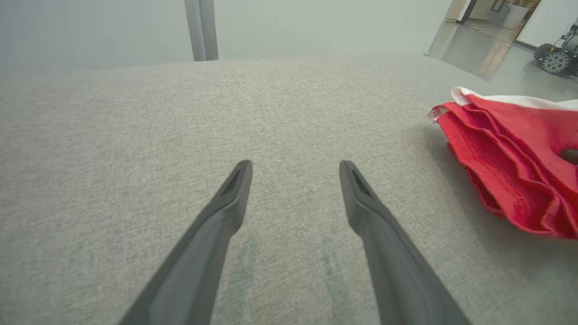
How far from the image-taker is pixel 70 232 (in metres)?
0.121

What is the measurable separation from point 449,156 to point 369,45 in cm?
78.1

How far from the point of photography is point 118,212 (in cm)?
13.3

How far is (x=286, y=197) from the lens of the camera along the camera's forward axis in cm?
15.6

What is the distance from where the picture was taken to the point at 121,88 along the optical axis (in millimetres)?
241

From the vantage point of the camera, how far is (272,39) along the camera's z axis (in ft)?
2.231

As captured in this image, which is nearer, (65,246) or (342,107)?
(65,246)

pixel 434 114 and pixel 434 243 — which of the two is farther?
pixel 434 114

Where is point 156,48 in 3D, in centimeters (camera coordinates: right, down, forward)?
(-33.7, -27.4, 55.2)

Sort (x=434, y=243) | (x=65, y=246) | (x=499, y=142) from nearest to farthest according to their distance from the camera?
(x=65, y=246), (x=434, y=243), (x=499, y=142)

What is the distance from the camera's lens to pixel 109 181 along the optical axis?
148 mm

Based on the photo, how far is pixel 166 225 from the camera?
132 mm

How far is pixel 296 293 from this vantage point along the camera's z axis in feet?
0.385

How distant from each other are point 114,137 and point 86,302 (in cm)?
12.5

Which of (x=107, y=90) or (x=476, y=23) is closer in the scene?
(x=107, y=90)

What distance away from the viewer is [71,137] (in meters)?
0.173

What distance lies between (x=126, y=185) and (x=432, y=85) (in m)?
0.421

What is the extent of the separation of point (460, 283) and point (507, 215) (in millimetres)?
59

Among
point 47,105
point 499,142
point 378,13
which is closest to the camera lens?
point 499,142

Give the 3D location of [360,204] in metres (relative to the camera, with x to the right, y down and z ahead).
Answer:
(0.026, 0.018, 0.081)

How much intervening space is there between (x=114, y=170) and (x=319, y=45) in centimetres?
75.8

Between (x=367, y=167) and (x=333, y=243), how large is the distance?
0.254 feet

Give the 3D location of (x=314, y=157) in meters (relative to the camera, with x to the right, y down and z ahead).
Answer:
(0.022, 0.002, 0.187)
